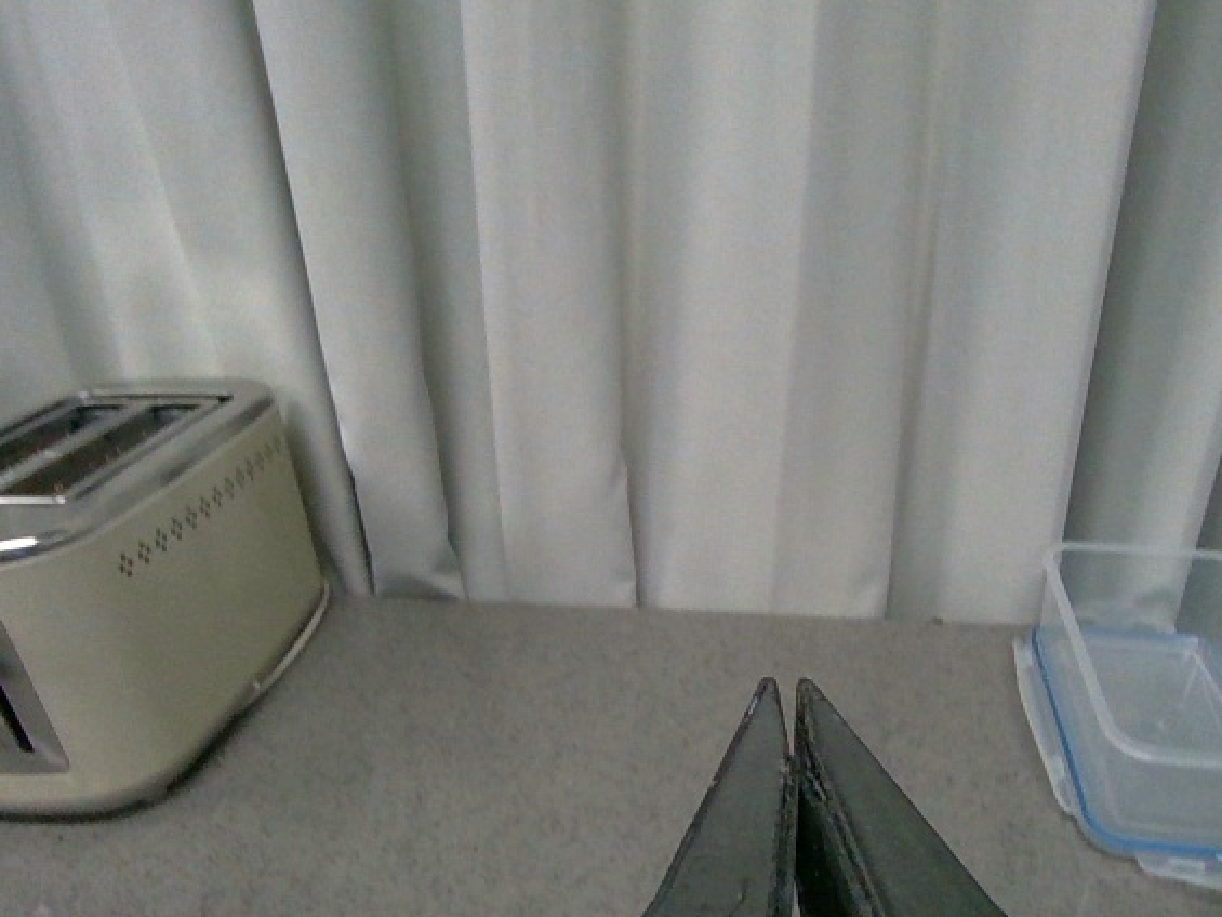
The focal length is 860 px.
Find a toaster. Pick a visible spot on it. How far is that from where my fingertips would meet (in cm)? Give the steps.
Where the fingertips would meet: pixel (760, 699), depth ≈ 10.0 cm
Toaster: pixel (161, 572), depth ≈ 48.1 cm
Forward = object depth − fingertip depth = 48.1 − 10.0 = 38.1 cm
Right of the fingertips ≈ -30.7 cm
Down from the fingertips ≈ 1.4 cm
Distance = √(forward² + right² + down²) = √(38.1² + (-30.7)² + 1.4²) = 48.9 cm
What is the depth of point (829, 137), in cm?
50.6
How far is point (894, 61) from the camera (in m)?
0.491
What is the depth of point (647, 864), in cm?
45.2
